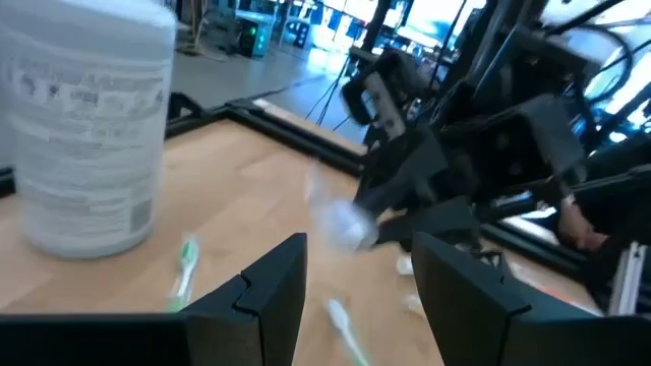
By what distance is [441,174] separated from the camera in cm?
21.6

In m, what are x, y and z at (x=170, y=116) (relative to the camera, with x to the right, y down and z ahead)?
(-0.266, -0.118, 0.554)

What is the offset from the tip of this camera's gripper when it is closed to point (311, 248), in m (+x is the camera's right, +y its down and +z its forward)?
(-0.030, 0.058, 0.297)

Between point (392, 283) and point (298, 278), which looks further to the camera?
point (392, 283)

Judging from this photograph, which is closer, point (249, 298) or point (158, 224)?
point (249, 298)

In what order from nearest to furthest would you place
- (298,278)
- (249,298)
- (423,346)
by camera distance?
(249,298) → (298,278) → (423,346)

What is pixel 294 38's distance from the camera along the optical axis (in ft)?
16.549

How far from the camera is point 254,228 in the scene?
402 millimetres

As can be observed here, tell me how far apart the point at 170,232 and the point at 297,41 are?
17.142 feet

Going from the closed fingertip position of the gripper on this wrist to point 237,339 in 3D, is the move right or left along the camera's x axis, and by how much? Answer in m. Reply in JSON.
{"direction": "left", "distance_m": 0.024}

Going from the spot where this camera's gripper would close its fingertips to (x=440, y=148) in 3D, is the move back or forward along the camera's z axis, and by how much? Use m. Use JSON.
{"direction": "forward", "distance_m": 0.086}

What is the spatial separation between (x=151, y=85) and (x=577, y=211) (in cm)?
68.5

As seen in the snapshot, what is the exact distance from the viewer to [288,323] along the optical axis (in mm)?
79

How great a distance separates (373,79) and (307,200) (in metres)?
0.292

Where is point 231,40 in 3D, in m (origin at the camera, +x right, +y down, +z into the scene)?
(-1.288, -1.945, 4.365)

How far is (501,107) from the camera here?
0.794 feet

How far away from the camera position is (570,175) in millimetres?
183

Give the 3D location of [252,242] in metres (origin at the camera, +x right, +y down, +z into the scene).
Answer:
(-0.087, 0.065, 0.380)

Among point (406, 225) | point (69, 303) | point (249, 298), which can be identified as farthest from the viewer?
point (69, 303)

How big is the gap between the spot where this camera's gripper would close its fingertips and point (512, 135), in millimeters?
137

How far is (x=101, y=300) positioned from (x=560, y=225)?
0.733 m

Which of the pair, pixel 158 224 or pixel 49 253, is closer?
pixel 49 253

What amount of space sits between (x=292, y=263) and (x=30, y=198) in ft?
0.929

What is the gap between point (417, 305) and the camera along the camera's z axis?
383 millimetres

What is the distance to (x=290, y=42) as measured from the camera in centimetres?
506.8

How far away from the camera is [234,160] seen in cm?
52.2

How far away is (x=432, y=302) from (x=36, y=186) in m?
0.296
